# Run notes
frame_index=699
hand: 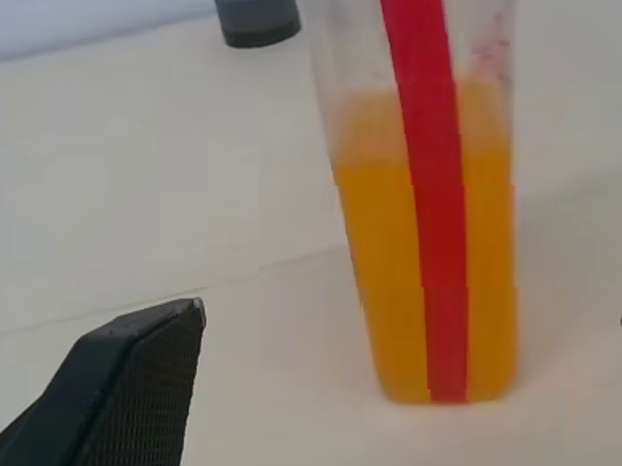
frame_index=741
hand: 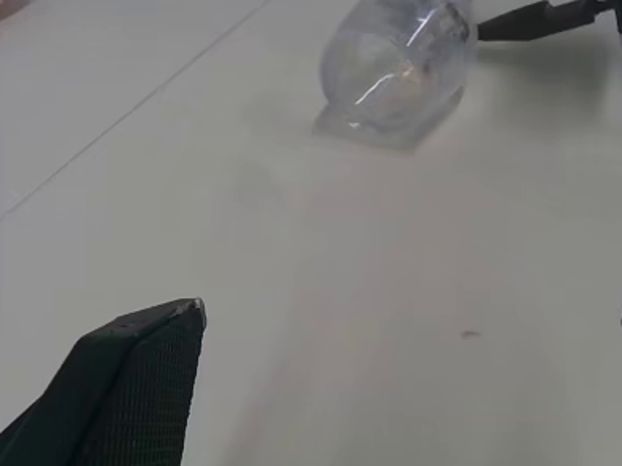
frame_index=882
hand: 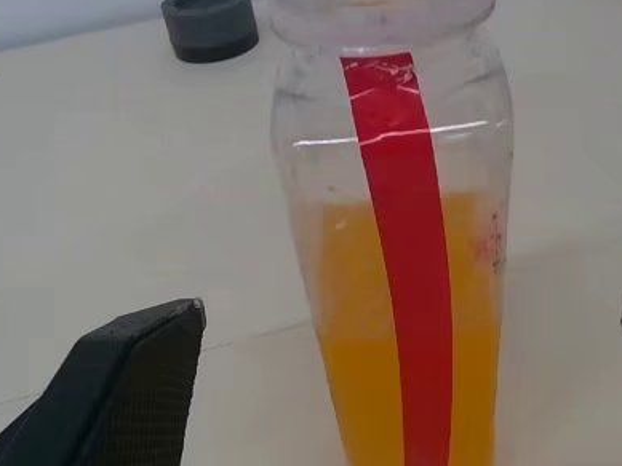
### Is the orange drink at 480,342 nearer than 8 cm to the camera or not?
No

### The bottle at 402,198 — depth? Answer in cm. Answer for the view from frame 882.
Approximately 11.3 cm

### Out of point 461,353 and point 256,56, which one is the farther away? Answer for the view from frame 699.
Point 256,56

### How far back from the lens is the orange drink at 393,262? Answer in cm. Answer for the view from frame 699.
Approximately 14.9 cm

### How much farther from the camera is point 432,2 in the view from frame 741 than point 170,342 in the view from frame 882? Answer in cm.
23.1 cm

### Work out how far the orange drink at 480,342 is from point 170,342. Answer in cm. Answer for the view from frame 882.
Approximately 7.3 cm

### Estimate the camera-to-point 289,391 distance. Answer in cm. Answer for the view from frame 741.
Approximately 21.8 cm

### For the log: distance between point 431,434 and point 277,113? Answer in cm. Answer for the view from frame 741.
Approximately 21.7 cm

